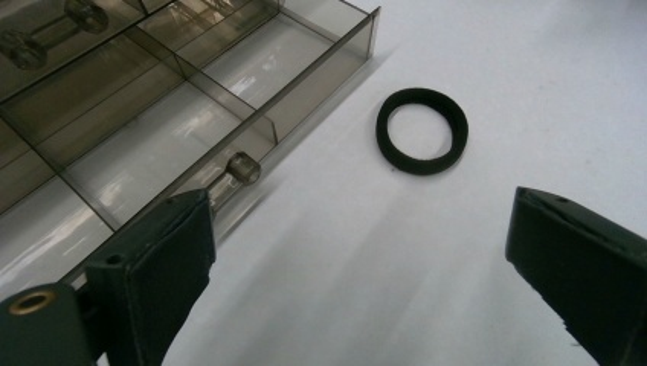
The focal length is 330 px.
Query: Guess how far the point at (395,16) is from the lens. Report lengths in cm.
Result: 20.3 cm
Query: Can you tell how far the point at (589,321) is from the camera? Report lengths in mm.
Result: 67 mm
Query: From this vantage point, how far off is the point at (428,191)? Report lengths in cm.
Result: 14.5 cm
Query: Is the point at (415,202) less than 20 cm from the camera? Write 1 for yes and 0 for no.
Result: 1
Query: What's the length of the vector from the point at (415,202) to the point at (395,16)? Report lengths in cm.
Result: 12.7 cm
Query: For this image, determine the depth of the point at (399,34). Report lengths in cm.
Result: 19.5 cm
